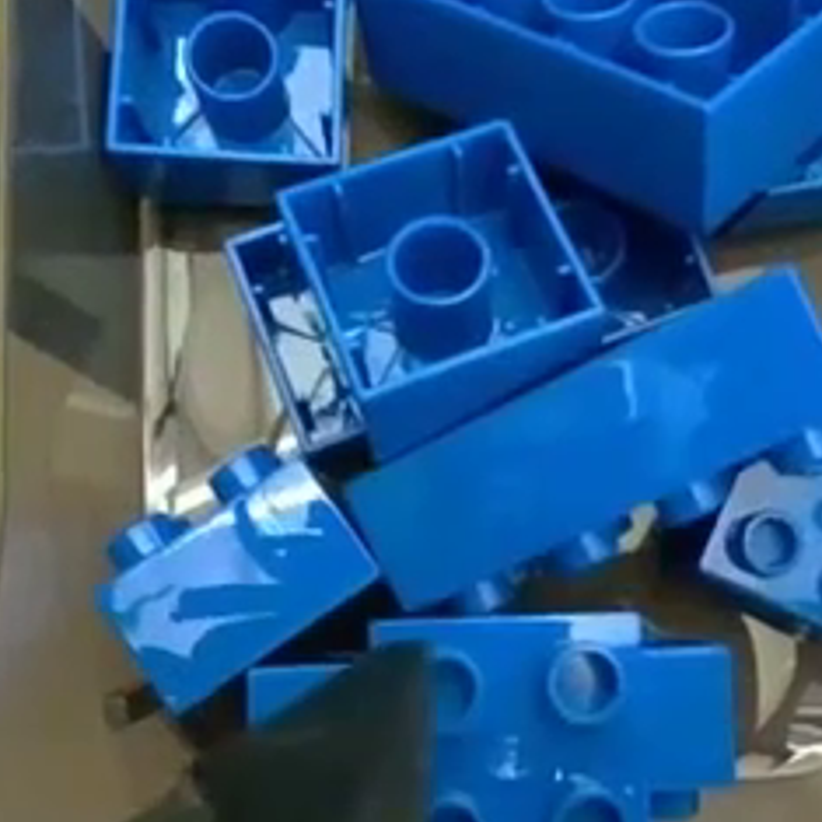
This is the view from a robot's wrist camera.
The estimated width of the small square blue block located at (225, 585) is 1.9 cm.
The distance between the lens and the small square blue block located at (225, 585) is 14.5 cm.
